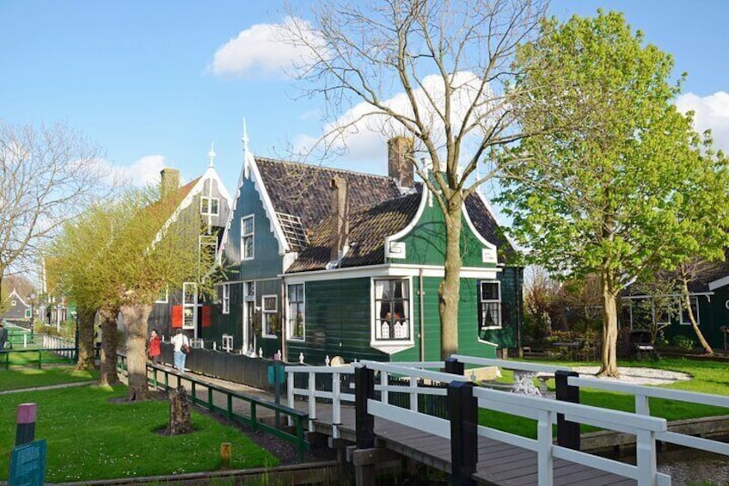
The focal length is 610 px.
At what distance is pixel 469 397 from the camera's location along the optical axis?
7.30 metres

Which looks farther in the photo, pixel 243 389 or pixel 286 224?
pixel 286 224

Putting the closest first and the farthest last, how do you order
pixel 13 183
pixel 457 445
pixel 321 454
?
pixel 457 445 < pixel 321 454 < pixel 13 183

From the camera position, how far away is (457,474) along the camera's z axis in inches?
284

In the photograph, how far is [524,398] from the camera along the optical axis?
6.53 metres

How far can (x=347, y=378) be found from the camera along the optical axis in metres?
14.8

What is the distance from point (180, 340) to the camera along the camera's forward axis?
20609 mm

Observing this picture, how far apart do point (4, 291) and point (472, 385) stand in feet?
189

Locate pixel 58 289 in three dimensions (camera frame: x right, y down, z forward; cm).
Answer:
(-1021, 155, 2017)

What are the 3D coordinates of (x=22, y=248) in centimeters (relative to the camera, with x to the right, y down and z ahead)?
(-1480, 22, 2622)

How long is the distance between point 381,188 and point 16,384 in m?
14.9

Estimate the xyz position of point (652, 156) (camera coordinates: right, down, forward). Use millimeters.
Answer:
(8061, -2410, 16969)

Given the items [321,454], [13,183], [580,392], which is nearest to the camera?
[321,454]

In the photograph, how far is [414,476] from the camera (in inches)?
416

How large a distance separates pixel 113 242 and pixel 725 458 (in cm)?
1571

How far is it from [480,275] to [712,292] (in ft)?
45.6

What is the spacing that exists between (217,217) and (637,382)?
76.9 ft

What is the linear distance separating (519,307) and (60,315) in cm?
4762

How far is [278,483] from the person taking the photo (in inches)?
366

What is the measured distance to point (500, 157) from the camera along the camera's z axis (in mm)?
14320

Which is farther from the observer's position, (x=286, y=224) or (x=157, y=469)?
(x=286, y=224)

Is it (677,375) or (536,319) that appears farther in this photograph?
(536,319)

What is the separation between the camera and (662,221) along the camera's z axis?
1667cm
